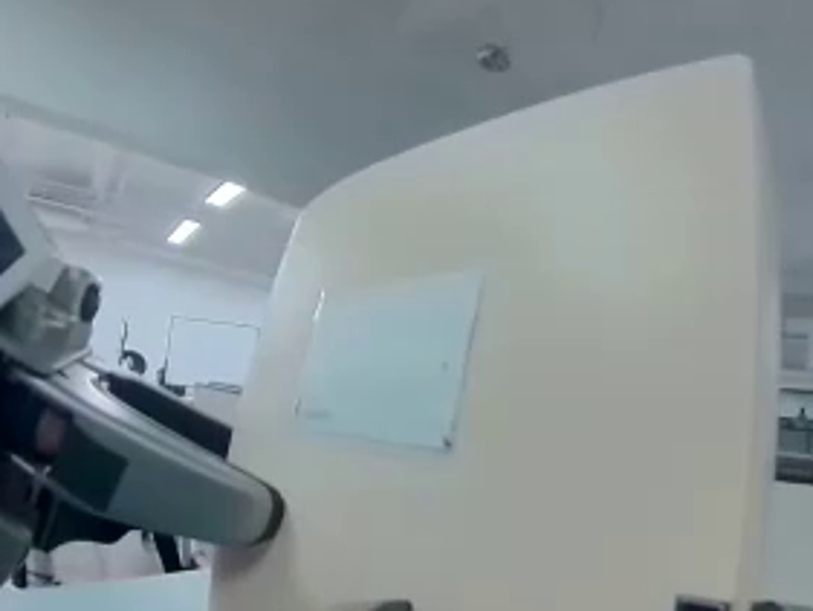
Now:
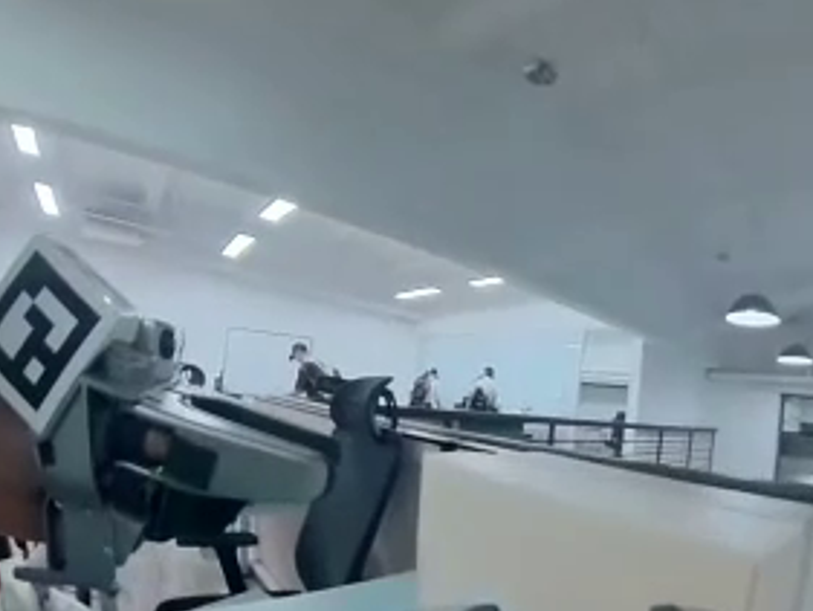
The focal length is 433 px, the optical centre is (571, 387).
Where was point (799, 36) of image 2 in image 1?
[751, 32]
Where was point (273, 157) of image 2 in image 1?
[220, 138]
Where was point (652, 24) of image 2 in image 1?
[606, 15]
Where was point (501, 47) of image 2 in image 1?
[456, 33]
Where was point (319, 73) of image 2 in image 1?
[270, 54]
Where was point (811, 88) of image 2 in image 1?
[761, 84]
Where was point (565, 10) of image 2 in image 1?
out of view
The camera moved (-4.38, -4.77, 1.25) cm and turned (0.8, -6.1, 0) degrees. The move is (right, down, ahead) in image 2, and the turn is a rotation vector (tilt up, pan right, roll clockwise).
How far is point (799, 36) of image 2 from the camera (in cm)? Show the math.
In image 1: (751, 32)
Lens distortion: too large to triangulate
Depth by eye ≈ 213.2 cm
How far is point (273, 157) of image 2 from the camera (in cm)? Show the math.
In image 1: (220, 138)
Lens distortion: too large to triangulate
Depth by eye ≈ 205.7 cm
